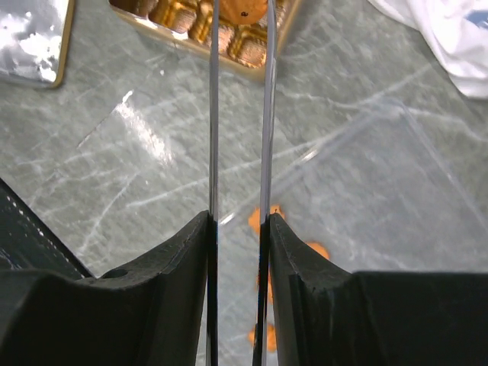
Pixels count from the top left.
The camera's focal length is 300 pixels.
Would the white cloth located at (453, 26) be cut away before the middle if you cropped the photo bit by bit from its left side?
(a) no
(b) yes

a

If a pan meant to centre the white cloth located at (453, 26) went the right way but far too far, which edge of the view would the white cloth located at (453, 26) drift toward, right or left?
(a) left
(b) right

a

